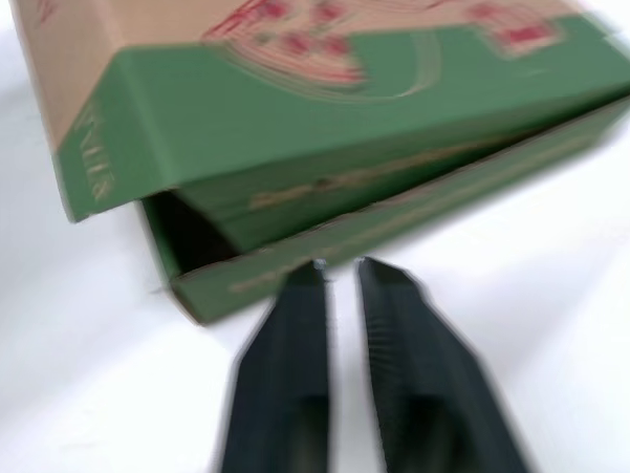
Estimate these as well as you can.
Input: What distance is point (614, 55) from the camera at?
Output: 17.4 centimeters.
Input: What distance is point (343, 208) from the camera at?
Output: 12.6 centimeters.
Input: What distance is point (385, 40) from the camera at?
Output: 13.2 centimeters.
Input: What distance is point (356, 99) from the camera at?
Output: 11.2 centimeters.
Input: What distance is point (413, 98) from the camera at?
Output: 12.0 centimeters.
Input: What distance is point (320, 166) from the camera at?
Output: 10.4 centimeters.
